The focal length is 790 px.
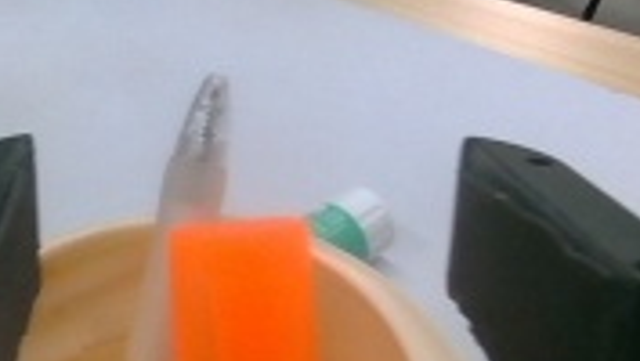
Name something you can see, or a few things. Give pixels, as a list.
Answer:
- clear pen [193, 182]

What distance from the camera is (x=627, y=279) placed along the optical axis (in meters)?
0.072

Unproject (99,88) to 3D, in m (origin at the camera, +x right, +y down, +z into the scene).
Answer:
(-0.109, -0.045, 0.375)

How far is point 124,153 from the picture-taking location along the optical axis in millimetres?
332

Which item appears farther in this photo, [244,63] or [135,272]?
[244,63]

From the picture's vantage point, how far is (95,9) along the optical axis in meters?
0.447

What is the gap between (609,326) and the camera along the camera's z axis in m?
0.073

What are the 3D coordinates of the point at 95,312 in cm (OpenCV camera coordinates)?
(-4.7, 2.8, 16.0)

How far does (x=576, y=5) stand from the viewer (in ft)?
4.990

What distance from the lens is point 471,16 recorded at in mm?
493

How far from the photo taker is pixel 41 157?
12.91 inches

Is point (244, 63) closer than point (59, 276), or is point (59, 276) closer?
point (59, 276)

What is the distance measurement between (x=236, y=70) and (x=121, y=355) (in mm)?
240

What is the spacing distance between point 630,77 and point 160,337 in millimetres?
361

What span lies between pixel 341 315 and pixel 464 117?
0.232 m

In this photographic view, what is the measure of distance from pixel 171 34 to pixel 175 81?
0.052m

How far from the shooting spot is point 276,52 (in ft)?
1.335

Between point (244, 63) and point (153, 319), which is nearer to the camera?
point (153, 319)
